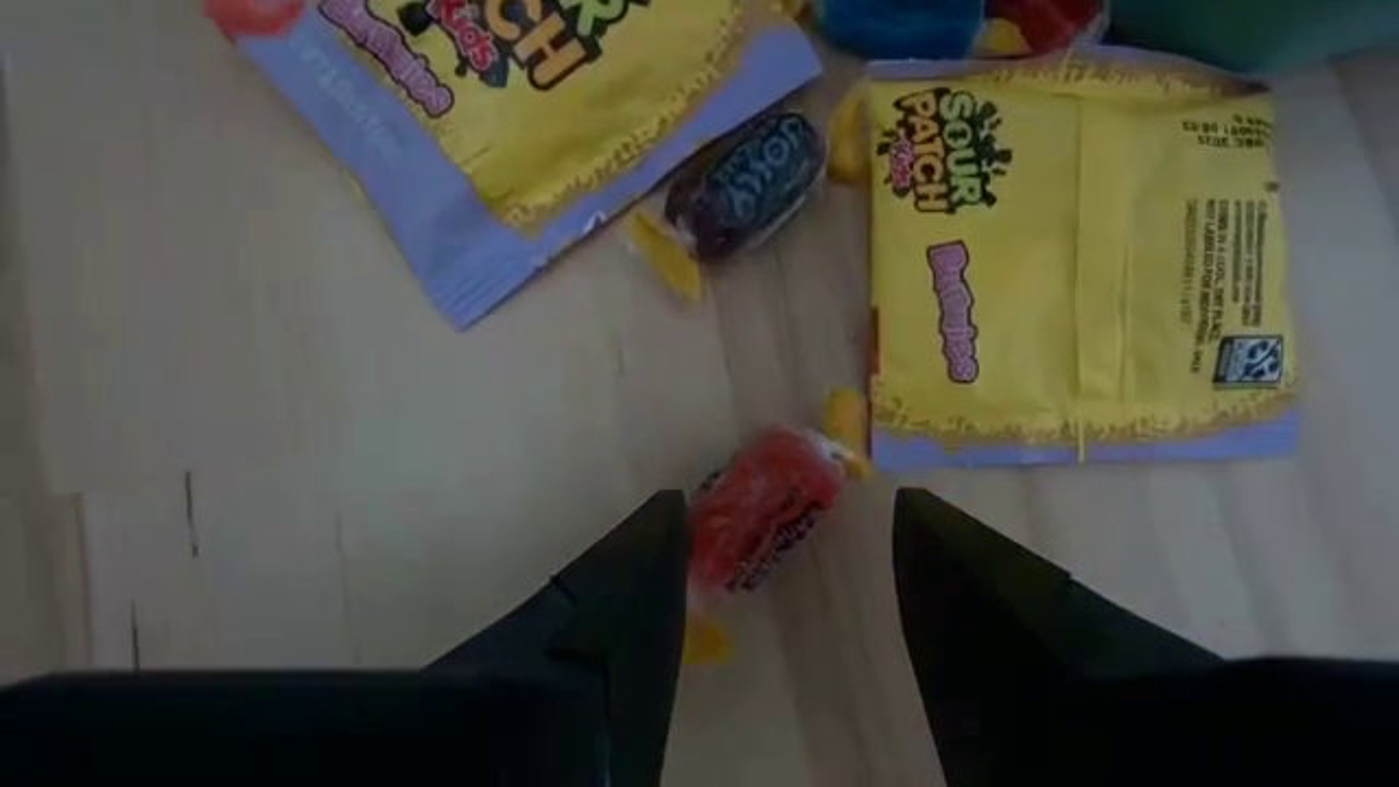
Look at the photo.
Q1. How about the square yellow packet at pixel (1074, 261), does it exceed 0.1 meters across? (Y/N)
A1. N

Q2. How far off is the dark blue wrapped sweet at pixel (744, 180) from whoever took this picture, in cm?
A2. Approximately 11.8 centimeters.

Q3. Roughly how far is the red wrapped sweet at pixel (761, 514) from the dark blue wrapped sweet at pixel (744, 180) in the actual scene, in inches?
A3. About 2.1 inches, straight-line.

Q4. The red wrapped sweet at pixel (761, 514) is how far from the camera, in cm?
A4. Its depth is about 11.1 centimeters.

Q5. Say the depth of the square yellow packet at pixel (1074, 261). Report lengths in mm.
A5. It's roughly 124 millimeters from the lens.

